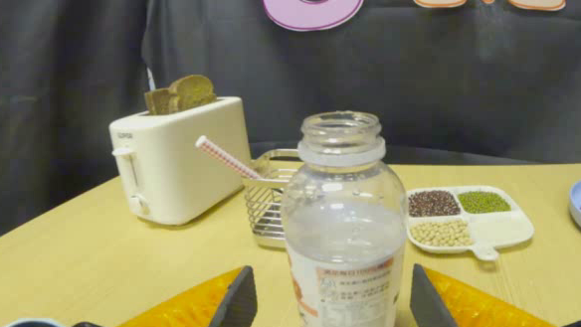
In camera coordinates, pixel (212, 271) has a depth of 33 centimetres.
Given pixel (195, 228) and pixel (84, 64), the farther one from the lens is pixel (84, 64).
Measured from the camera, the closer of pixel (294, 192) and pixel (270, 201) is pixel (294, 192).
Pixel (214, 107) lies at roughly 48 centimetres from the camera.
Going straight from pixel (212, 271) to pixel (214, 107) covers 28 centimetres.
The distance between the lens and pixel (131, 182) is 43 centimetres.
